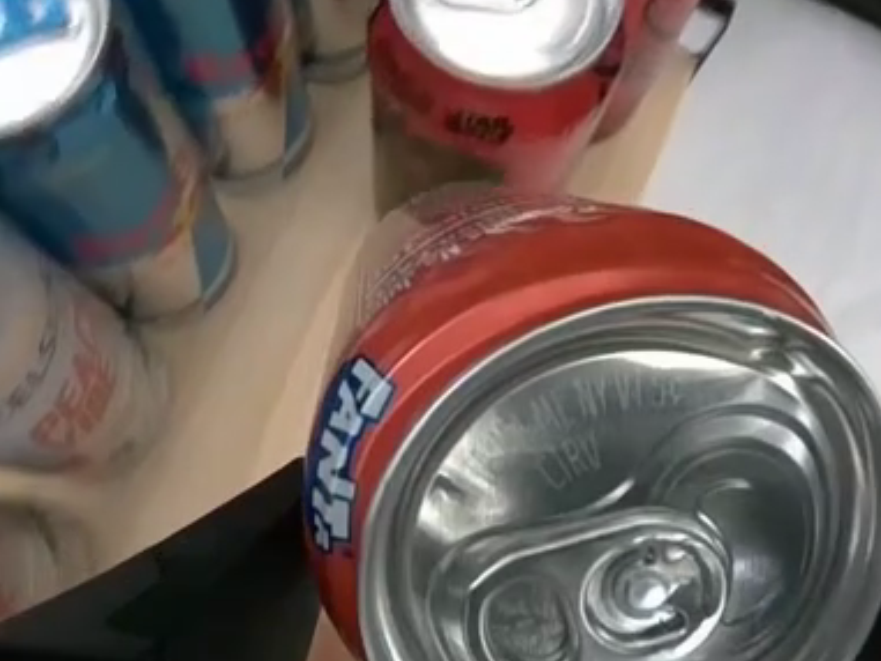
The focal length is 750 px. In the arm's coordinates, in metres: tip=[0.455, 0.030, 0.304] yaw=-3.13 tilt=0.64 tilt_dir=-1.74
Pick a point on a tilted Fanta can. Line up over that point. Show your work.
Tilted Fanta can: pixel (606, 488)
Where the gripper would land: (543, 486)
Gap right in the picture ≈ -0.003 m
Gap up in the picture ≈ -0.005 m
Picture right, in the arm's axes = (cos(yaw), sin(yaw)) = (cos(-3.13), sin(-3.13)) = (-1.000, -0.012)
Picture up, in the arm's axes = (-sin(yaw), cos(yaw)) = (0.012, -1.000)
Move = gap right × picture right + gap up × picture up = -0.003 × (-1.000, -0.012) + (-0.005) × (0.012, -1.000) = (0.003, 0.005) m
New position = tip + move = (0.455, 0.030) + (0.003, 0.005) = (0.458, 0.035) m
Length of the move = √(0.003² + 0.005²) = 0.006 m
Lined up before the move (within 0.02 m)? 0.006 < 0.02, so yes
